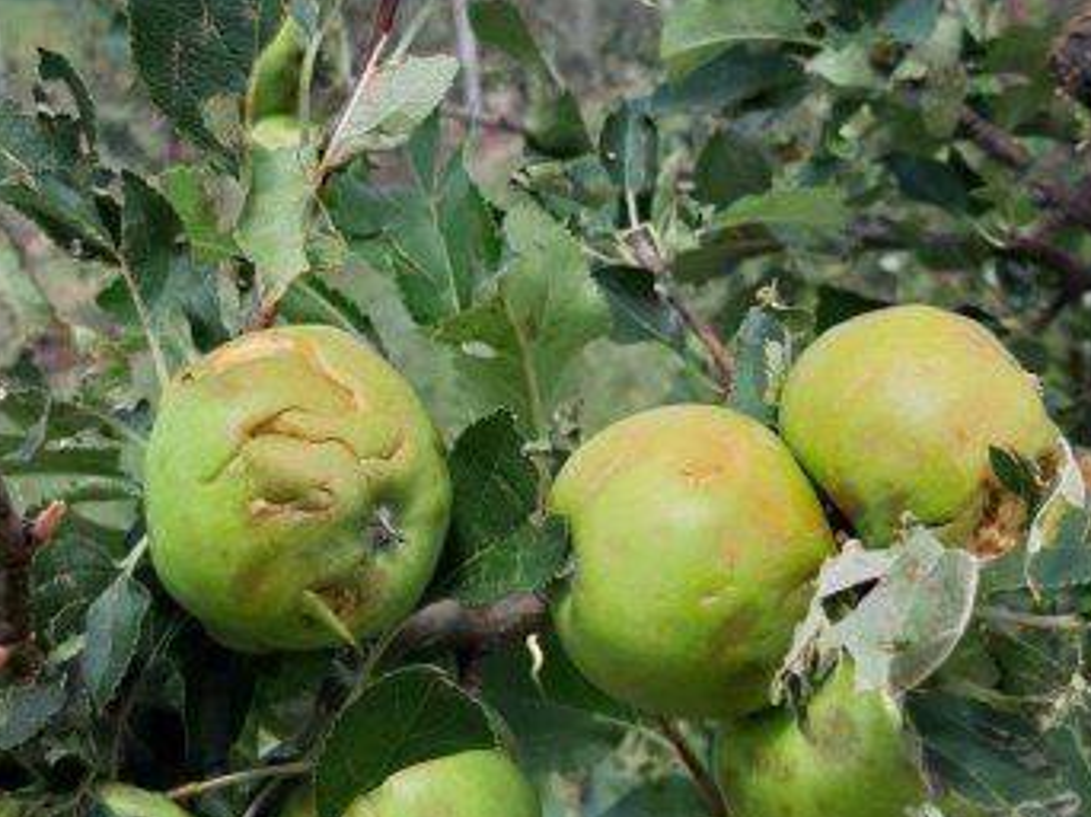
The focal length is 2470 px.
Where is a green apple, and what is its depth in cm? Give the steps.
Pixel: (295, 489)
Opposite edges: (275, 330), (311, 649)
Size in the image = √((311 - 275)² + (649 - 330)²) = 321 px
True size ≈ 7.3 cm
Depth = focal length · true size / size in the image = 2470 · 7.3 / 321 = 56.2 cm
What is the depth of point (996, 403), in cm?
61.7
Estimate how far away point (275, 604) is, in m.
0.562
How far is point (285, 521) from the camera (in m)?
0.552
